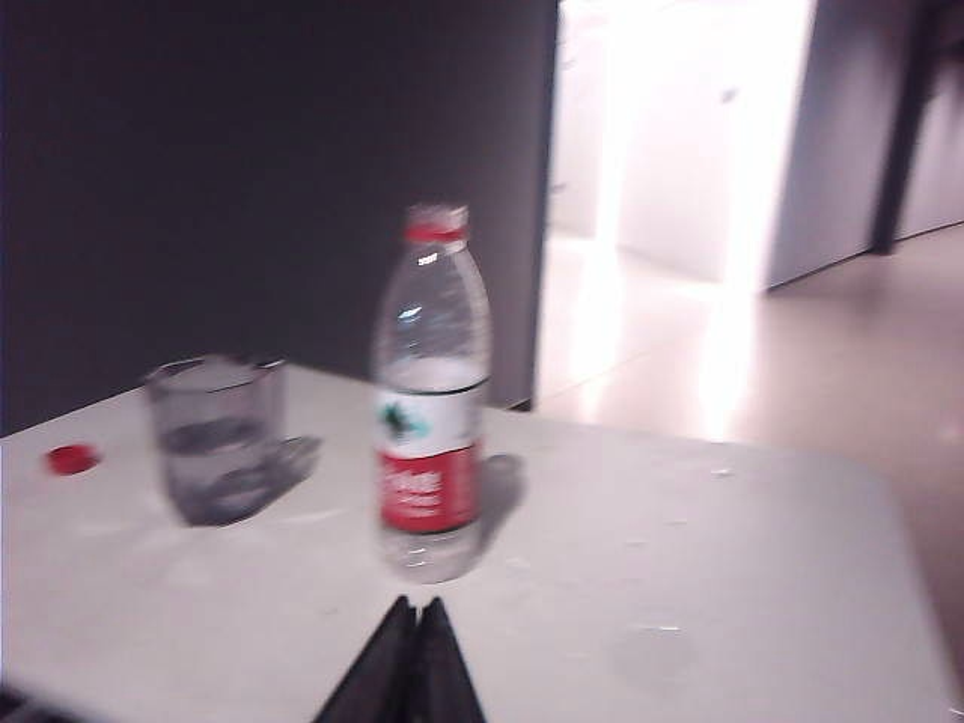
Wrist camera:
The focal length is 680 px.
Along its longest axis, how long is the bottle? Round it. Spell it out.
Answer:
nine inches
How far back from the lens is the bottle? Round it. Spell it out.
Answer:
fifteen inches
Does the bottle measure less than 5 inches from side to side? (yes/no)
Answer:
yes
